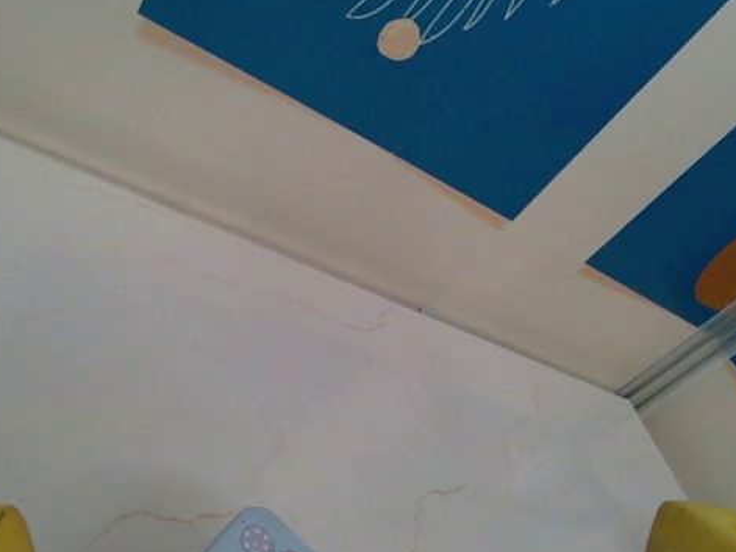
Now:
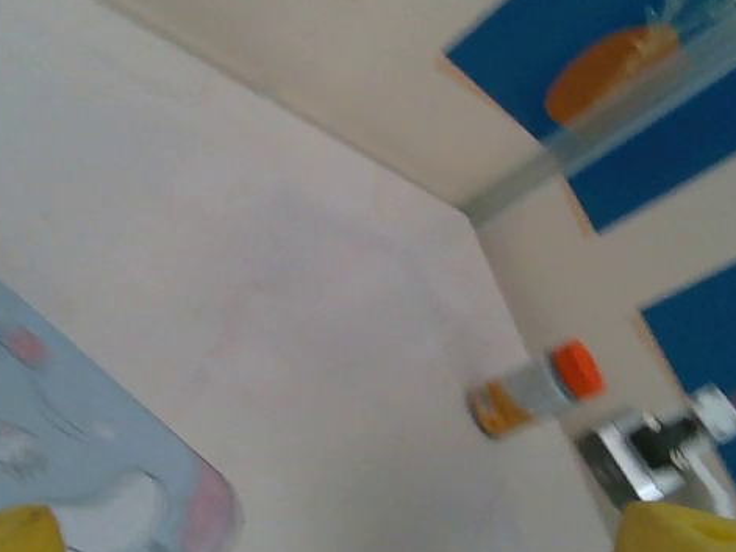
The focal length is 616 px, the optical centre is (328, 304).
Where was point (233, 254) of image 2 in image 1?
[414, 462]
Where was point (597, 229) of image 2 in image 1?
out of view
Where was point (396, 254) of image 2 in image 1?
[559, 448]
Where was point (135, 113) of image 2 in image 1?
[331, 348]
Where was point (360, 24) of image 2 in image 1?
[507, 249]
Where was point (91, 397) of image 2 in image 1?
out of view
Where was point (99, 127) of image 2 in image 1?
[307, 365]
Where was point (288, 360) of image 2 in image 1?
out of view
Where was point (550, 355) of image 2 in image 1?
out of view
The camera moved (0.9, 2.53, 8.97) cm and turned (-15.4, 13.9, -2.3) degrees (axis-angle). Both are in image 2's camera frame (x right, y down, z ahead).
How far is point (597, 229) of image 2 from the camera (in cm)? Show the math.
In image 1: out of view, so can't triangulate
Estimated depth ≈ 79.3 cm
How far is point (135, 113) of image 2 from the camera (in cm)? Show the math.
In image 1: (331, 348)
Lens distortion: small
With the camera's turn undone = (331, 348) rotated by (15.4, -13.9, 2.3) degrees = (178, 176)
Disparity in y = 176 - 113 = 63 px
Pixels from centre = 176 - 304 = -128 px
Depth = (focal length × move down - pixels from centre × move ahead) / disparity = (616 × 2.53 - (-128) × 8.97) / 63 = (1558.48 - (-1148.16)) / 63 = 2706.64 / 63 = 43.0 cm
